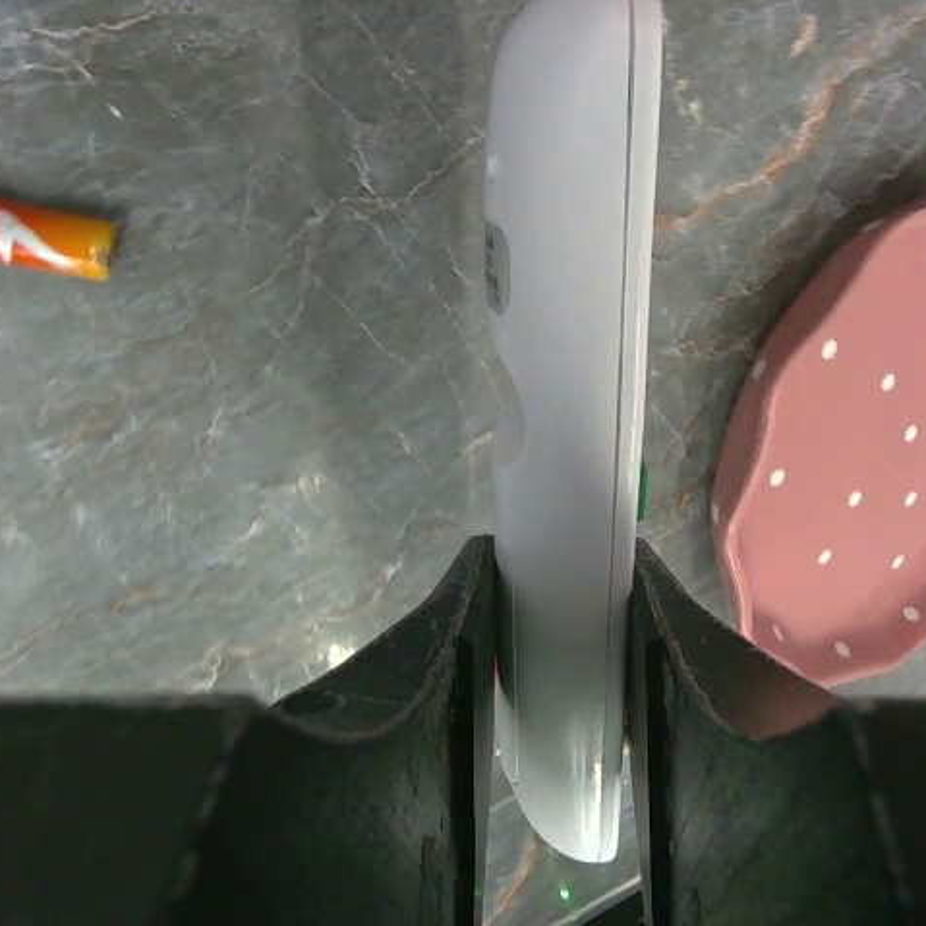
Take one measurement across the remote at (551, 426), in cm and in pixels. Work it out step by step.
True size ≈ 2.1 cm
Edge pixels: (500, 424), (643, 431)
Size in the image = √((643 - 500)² + (431 - 424)²) = 143 px
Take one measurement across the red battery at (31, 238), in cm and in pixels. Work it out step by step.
True size ≈ 1.1 cm
Edge pixels: (27, 267), (38, 204)
Size in the image = √((38 - 27)² + (267 - 204)²) = 64 px
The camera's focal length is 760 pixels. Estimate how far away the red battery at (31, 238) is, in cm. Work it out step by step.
Depth = focal length · true size / size in the image = 760 · 1.1 / 64 = 13.1 cm
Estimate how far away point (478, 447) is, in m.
0.197
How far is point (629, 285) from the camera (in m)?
0.097
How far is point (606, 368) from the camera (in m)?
0.100
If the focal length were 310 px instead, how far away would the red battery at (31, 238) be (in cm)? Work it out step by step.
Depth = focal length · true size / size in the image = 310 · 1.1 / 64 = 5.3 cm
